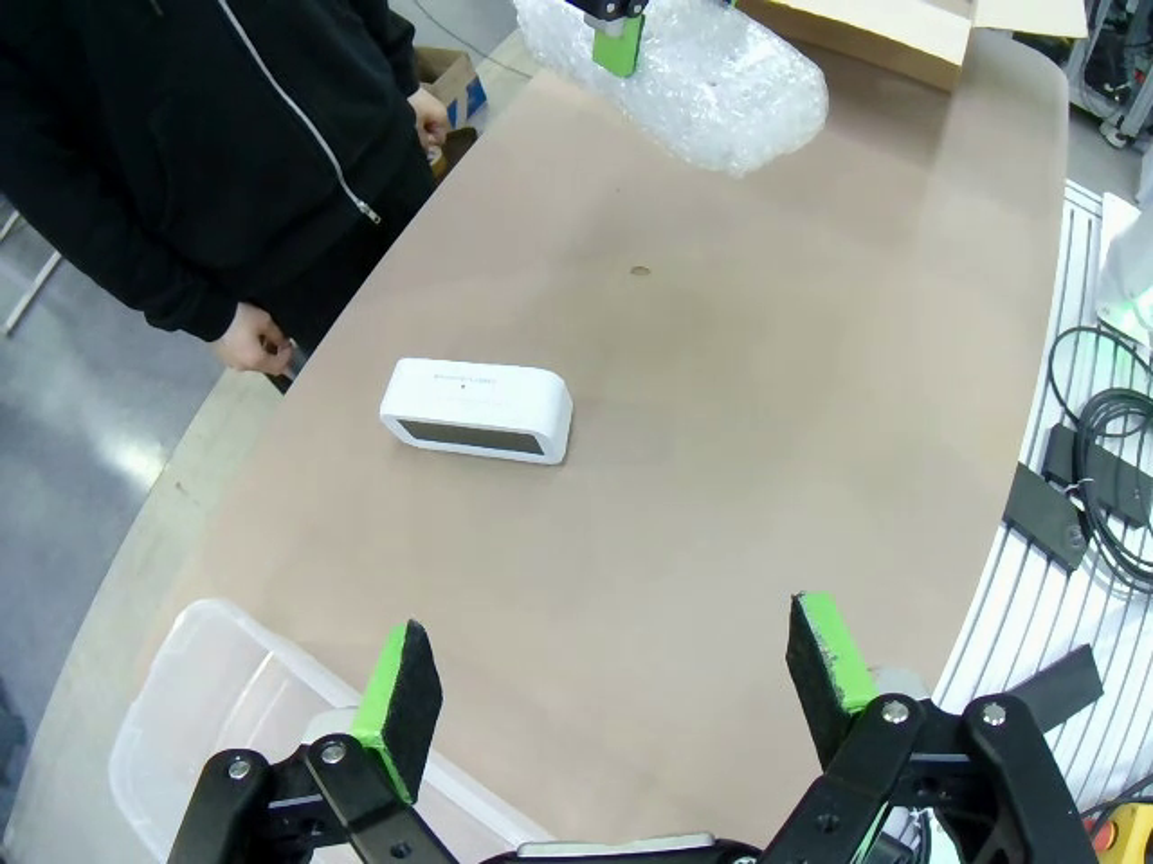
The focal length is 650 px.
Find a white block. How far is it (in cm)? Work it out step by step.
Position in the image: (478, 411)
Endpoints: (384, 396), (572, 420)
Apparent size = √((572 - 384)² + (420 - 396)²) = 190 px
Physical size ≈ 14.0 cm
Depth = focal length · physical size / apparent size = 650 · 14.0 / 190 = 47.9 cm
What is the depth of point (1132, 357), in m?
0.58
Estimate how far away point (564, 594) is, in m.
0.47
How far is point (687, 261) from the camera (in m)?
0.55
